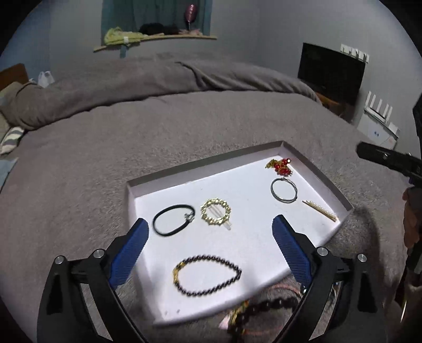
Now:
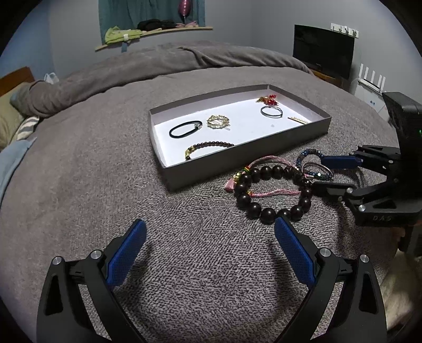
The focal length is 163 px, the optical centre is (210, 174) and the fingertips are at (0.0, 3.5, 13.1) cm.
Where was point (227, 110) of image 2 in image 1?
[229, 183]
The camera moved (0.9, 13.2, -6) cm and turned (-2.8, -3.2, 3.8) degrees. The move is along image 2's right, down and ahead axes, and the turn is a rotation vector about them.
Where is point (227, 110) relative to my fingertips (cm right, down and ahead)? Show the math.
Match in image 1: (229, 183)
Lens distortion: too large to triangulate
Estimated depth ≈ 31.5 cm
Right of the camera ≈ 3.5 cm
Down from the camera ≈ -13.2 cm
From the fingertips = (right, down, depth) - fingertips = (3.5, -13.2, 31.5) - (0.0, 3.5, 13.1) = (3.5, -16.7, 18.4) cm
If I closed now, would that point be between the fingertips? no
